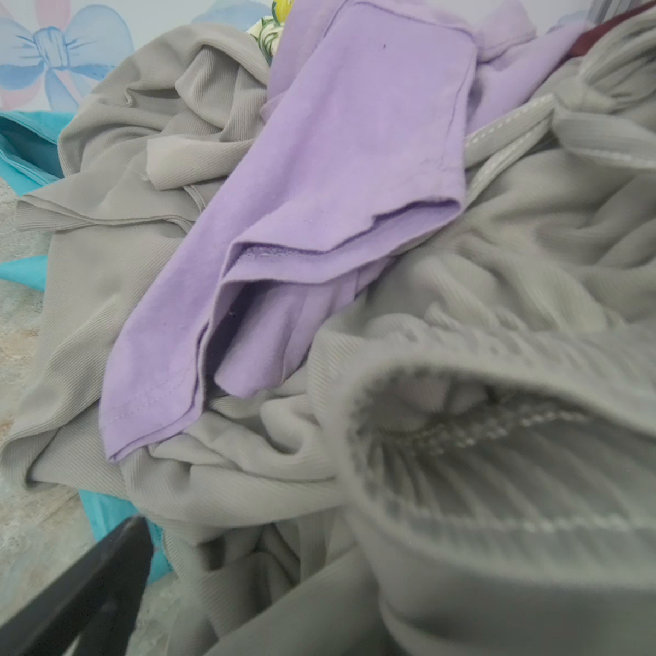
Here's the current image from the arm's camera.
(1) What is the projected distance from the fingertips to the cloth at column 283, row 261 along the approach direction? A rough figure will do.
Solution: The cloth at column 283, row 261: 6 centimeters.
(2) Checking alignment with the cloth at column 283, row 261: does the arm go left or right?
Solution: Looks like left.
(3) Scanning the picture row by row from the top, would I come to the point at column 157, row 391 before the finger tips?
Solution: Yes.
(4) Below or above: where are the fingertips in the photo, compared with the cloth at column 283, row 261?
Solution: The fingertips appear below the cloth at column 283, row 261 in the photo.
